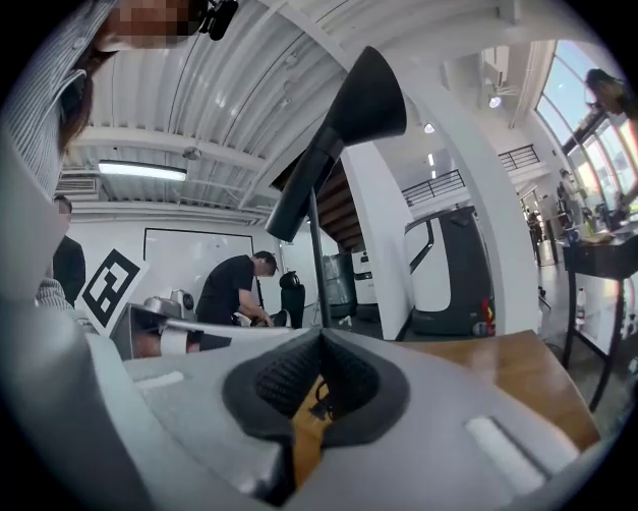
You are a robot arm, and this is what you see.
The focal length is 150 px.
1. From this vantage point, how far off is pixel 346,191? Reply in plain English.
The range from the camera to pixel 346,191 is 236.2cm.
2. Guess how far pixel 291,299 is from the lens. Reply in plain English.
Measured from the camera, pixel 291,299 is 143.8cm away.
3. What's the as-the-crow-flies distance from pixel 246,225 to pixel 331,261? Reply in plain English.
From pixel 246,225 to pixel 331,261 it is 230.8cm.
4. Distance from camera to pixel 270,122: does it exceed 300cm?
no
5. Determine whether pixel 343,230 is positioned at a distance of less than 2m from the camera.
no
